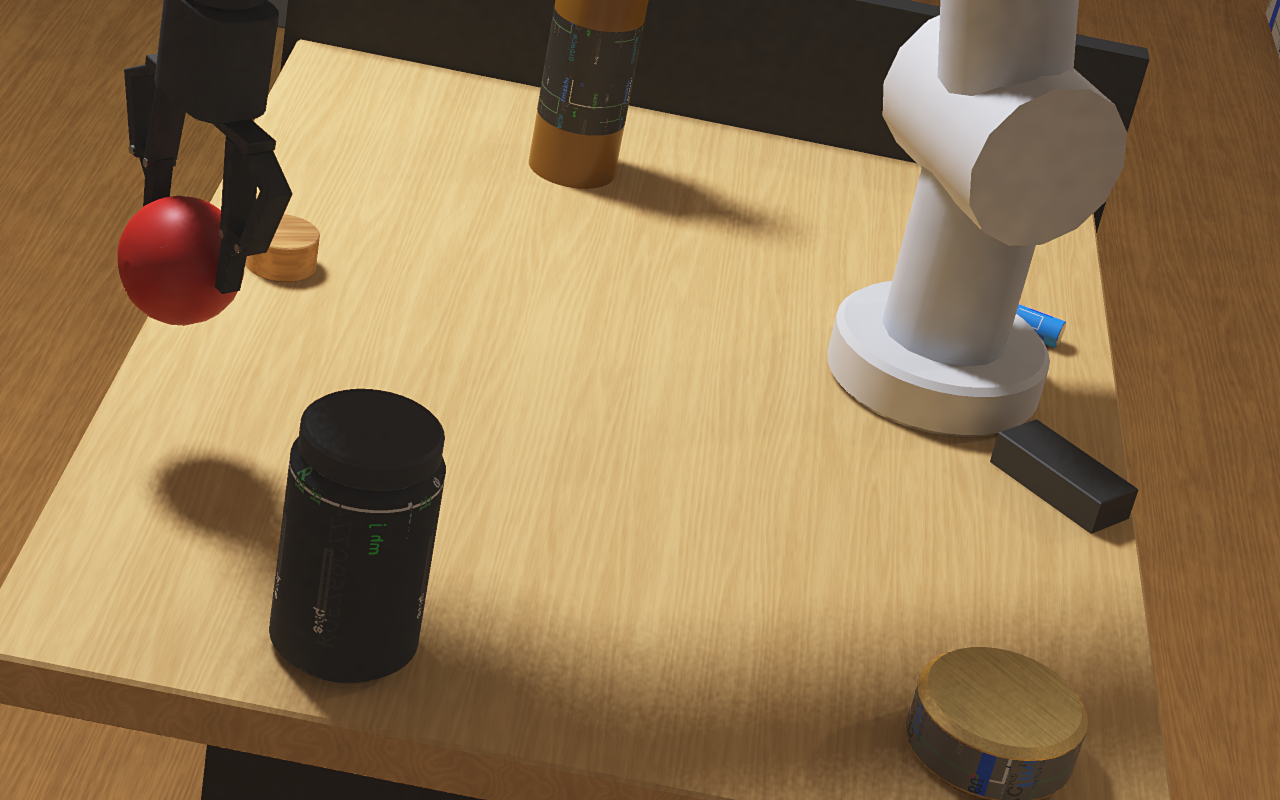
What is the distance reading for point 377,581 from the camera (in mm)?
1175

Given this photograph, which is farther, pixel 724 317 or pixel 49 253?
pixel 49 253

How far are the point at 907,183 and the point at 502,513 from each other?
0.552 meters

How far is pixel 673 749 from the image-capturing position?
1.212 metres

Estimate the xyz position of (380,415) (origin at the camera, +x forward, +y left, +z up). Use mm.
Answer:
(1178, 121, -7)

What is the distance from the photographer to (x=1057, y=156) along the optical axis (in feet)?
4.667

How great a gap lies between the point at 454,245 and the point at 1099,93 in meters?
0.422

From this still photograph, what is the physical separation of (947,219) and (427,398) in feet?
1.043

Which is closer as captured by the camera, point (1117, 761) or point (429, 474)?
point (429, 474)

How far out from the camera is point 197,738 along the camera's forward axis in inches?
47.17

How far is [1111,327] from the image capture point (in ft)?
11.005

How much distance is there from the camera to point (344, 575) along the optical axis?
3.840 feet

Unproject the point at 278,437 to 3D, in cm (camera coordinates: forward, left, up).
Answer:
(137.9, 19.7, -2.0)

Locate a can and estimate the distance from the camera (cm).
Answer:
[996,724], 121.5 cm

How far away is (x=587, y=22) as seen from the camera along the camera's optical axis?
1.632 m

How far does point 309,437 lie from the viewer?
1.154 m

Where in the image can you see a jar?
(357,535)

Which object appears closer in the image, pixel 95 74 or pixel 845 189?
pixel 845 189

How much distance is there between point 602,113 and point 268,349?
0.327 m
